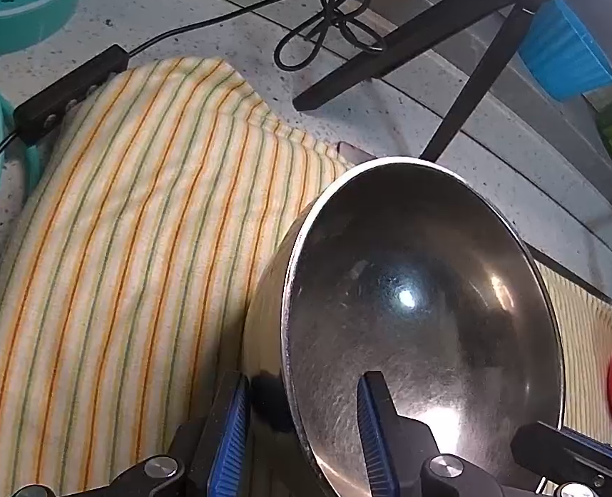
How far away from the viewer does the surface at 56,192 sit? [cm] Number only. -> 14.6
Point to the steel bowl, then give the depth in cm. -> 419,324, 17.4 centimeters
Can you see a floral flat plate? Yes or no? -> no
